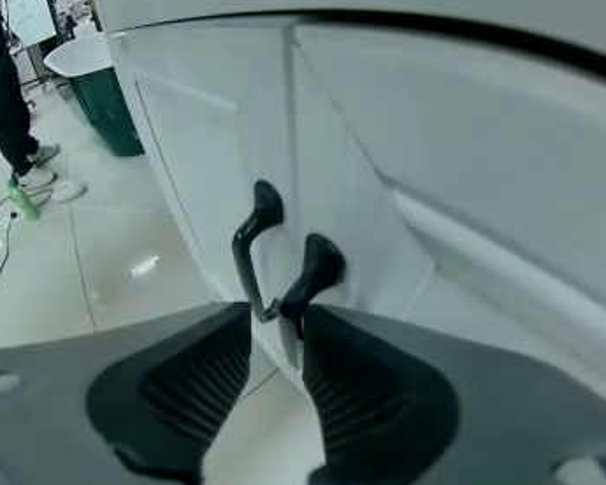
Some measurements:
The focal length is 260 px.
Query: What's the depth to pixel (125,123)?
1) 165 centimetres
2) 257 centimetres
3) 68 centimetres
4) 106 centimetres
Result: 4
Query: Compare pixel (150,192) with pixel (50,116): which one is closer to the camera?
1) pixel (50,116)
2) pixel (150,192)
Result: 2
Query: Is it the case that pixel (93,109) is closer to the camera than pixel (48,287)?
1) No
2) Yes
Result: 1
Query: Which object has the greater depth, pixel (99,106) or pixel (178,338)?
1) pixel (178,338)
2) pixel (99,106)
Result: 2
